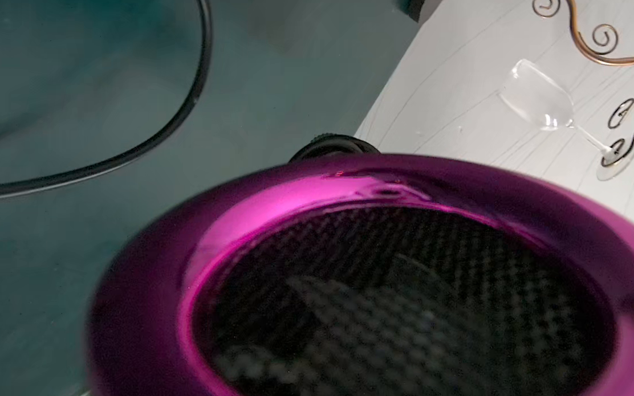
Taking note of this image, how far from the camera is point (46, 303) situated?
0.243 metres

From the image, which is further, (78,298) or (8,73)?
(78,298)

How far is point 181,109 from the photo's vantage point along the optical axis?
182 millimetres

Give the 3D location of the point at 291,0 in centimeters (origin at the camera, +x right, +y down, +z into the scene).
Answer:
(-1.5, -11.8, 23.8)

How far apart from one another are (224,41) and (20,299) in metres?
0.154

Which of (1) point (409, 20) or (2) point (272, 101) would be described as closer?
(2) point (272, 101)

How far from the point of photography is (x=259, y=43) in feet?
0.787

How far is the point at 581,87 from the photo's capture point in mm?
598

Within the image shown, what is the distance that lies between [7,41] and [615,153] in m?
0.776

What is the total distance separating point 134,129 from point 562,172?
2.248 feet

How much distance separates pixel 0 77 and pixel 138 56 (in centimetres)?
4.8

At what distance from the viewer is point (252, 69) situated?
0.254 meters

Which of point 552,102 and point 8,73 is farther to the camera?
point 552,102

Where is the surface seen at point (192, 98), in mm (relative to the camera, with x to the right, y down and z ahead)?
(-54, -43, 182)

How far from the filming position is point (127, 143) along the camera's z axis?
0.681 ft

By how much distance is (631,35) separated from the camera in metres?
0.555

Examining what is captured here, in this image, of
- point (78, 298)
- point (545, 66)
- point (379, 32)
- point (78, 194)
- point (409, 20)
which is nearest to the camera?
point (78, 194)

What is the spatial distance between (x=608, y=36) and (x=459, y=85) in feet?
0.885

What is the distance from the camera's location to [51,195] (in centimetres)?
19.0

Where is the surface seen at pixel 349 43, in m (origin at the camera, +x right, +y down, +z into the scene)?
(0.032, -0.144, 0.367)

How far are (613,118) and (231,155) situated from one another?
0.659 metres

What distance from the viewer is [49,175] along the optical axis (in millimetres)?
182

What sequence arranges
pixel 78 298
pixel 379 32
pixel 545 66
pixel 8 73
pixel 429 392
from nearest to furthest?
pixel 429 392 < pixel 8 73 < pixel 78 298 < pixel 379 32 < pixel 545 66
